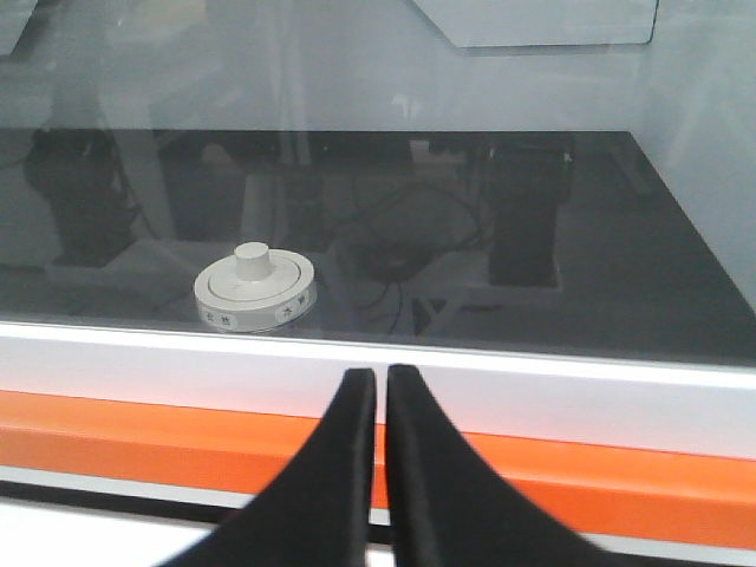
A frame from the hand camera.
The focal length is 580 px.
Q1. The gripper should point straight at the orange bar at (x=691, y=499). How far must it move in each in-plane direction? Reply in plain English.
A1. That's 5.0 in right and 4.1 in down.

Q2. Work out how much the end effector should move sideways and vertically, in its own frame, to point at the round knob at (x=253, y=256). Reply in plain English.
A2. Go 2.9 in left and 2.0 in down.

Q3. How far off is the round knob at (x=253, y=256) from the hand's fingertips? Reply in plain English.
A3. roughly 9.7 in

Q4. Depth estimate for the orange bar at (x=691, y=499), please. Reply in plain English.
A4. About 9.4 in.

